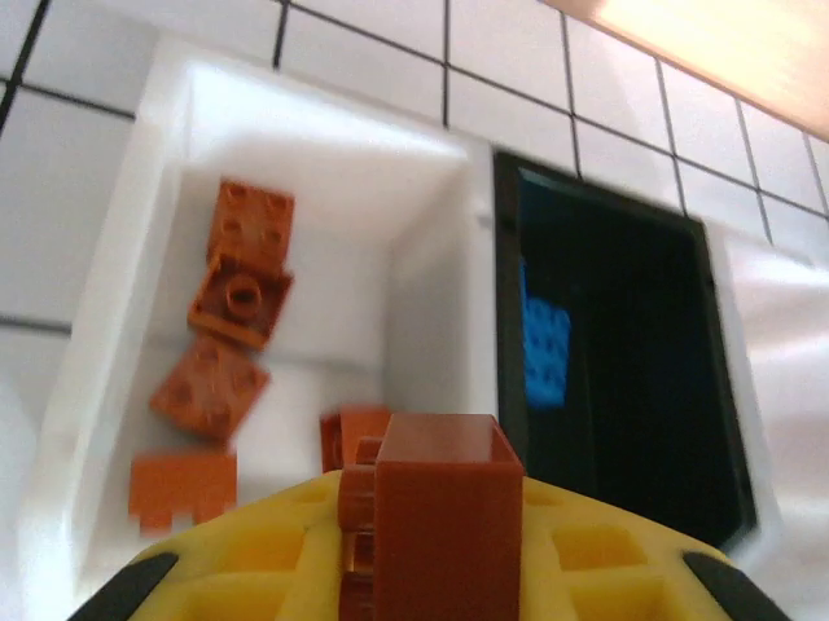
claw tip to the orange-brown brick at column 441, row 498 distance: 3.3 centimetres.
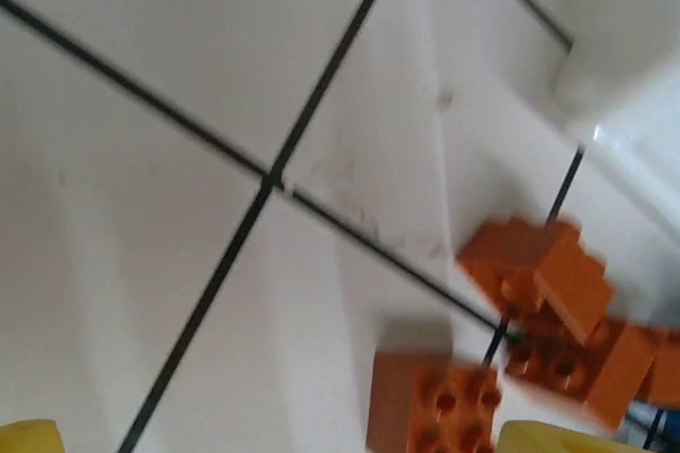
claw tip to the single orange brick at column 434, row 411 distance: 7.8 centimetres.
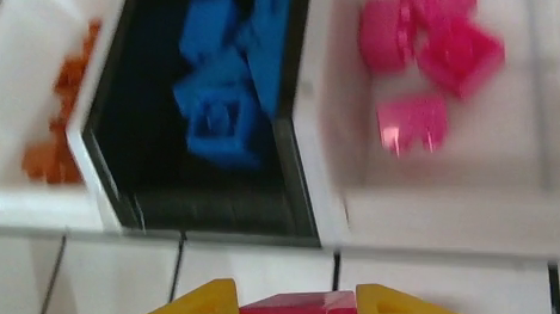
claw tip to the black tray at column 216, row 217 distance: 15.5 centimetres.
